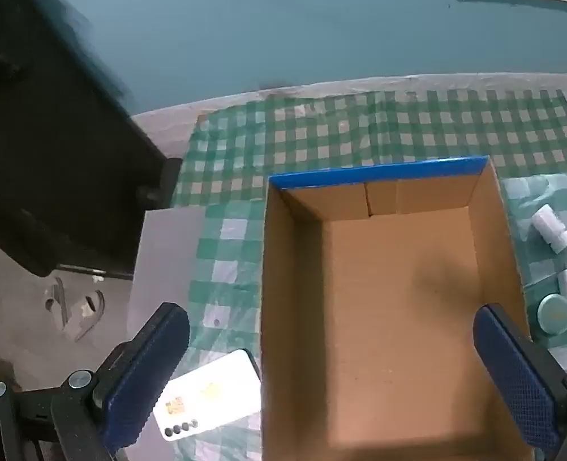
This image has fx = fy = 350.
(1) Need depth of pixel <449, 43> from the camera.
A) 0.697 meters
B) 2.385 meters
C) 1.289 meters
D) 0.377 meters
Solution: A) 0.697 meters
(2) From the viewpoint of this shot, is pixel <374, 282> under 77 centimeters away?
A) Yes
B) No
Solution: A) Yes
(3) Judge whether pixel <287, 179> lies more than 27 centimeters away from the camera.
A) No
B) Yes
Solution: B) Yes
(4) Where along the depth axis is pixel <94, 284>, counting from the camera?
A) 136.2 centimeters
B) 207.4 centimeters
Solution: A) 136.2 centimeters
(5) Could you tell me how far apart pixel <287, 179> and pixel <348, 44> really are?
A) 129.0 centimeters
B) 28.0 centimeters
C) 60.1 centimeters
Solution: C) 60.1 centimeters
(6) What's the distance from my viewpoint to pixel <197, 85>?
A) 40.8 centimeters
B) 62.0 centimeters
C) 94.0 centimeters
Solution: C) 94.0 centimeters
